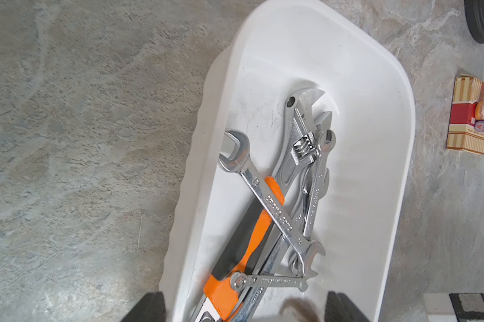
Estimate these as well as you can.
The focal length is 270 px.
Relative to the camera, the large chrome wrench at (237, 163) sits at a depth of one hundred ninety millimetres.
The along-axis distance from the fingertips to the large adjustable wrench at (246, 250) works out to eighty-three millimetres.
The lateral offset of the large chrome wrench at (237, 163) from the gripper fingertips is eight millimetres left.
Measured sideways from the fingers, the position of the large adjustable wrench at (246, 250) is two millimetres left.
